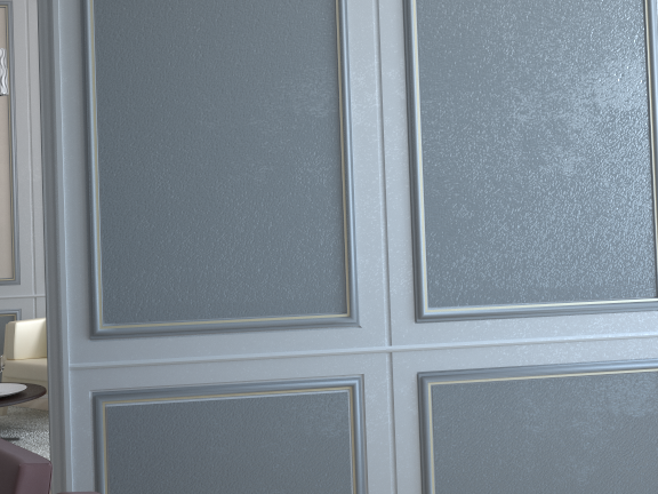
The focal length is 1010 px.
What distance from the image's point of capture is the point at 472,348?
10.6 feet

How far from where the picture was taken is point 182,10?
3.12 m

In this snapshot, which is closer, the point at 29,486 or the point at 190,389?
the point at 29,486

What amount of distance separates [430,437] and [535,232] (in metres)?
0.73

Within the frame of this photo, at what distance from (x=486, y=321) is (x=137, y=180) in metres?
1.18

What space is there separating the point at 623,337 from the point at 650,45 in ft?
3.16

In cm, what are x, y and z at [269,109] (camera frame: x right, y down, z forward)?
(-19, -43, 315)

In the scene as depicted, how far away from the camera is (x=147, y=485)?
10.3 ft

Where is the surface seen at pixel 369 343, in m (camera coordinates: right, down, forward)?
(0.13, 0.30, 3.20)

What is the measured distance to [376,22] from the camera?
3188 mm

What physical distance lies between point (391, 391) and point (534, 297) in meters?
0.55

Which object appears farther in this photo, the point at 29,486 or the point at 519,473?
the point at 519,473

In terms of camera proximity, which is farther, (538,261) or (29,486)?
(538,261)

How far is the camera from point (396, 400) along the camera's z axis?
321 cm

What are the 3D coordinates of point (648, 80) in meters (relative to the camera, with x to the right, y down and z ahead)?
(1.05, -0.55, 3.27)

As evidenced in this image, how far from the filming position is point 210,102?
314 cm

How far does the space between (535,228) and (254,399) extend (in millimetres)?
1044

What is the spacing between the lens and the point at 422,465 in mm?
3223

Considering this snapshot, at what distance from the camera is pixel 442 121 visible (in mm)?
3211

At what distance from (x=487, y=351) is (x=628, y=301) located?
1.63 feet

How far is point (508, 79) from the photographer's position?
3.23 metres
